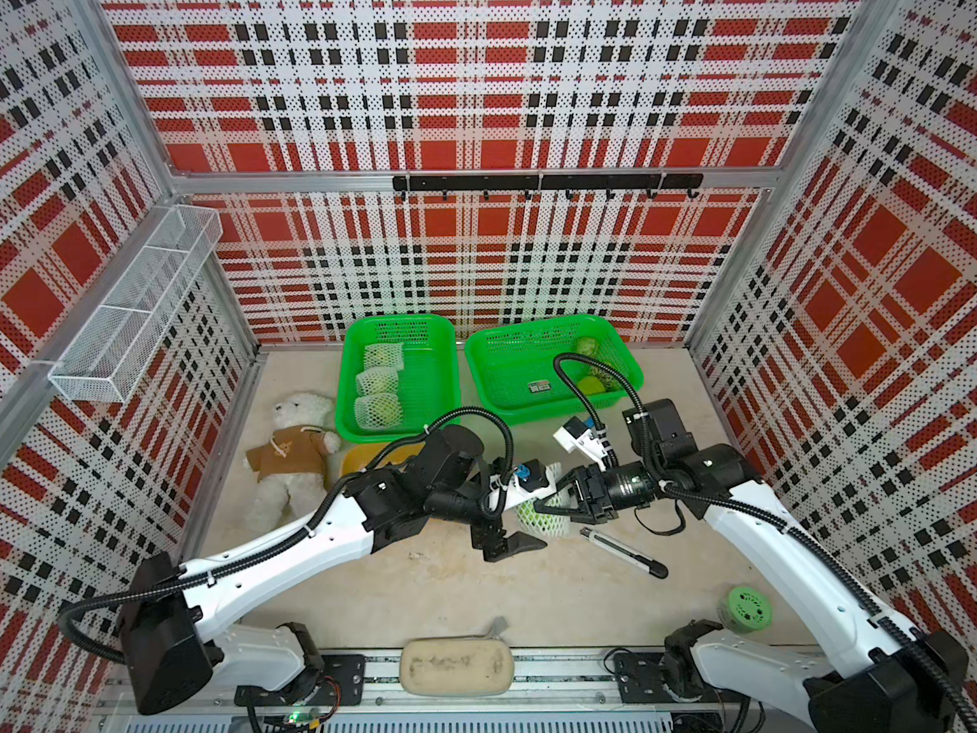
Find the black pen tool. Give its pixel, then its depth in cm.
(653, 566), 85.9 cm
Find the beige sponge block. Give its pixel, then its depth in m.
(434, 666), 0.725 m
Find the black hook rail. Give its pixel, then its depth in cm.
(485, 183), 89.5 cm
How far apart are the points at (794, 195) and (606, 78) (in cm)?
45.0
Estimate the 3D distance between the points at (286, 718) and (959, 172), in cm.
121.8
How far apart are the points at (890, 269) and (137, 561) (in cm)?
132.9
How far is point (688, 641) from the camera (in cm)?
64.8
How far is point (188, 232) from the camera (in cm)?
93.2
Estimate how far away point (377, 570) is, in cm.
86.7
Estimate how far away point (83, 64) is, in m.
0.725
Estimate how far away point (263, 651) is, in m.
0.561
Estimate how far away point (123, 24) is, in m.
0.734
